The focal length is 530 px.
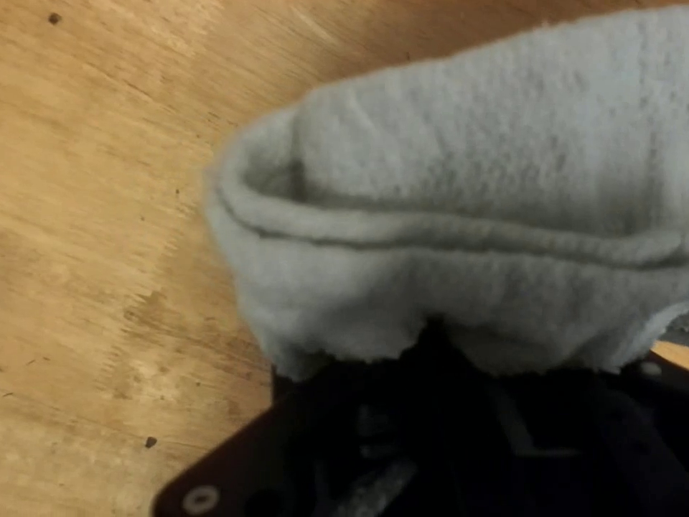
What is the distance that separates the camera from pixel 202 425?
274mm

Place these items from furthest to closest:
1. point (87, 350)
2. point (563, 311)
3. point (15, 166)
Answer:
point (87, 350)
point (15, 166)
point (563, 311)

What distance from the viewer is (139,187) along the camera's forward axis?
24.3 centimetres

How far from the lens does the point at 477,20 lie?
0.791ft

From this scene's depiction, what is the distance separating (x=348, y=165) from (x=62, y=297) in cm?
19.3

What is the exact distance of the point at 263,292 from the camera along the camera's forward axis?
0.370 feet

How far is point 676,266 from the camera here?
9.8 cm

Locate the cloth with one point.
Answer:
[489,159]

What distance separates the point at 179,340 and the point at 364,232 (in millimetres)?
184

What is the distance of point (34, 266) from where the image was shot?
0.246 m

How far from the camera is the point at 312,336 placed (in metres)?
0.116

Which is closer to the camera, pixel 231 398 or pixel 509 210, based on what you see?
pixel 509 210

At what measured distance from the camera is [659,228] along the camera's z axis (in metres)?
0.107

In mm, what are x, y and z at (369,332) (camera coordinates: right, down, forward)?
(5, 16, 112)

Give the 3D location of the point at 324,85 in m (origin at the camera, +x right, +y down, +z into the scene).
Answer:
(-0.009, -0.079, 0.241)

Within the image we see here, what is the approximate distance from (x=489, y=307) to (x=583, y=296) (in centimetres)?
1.8
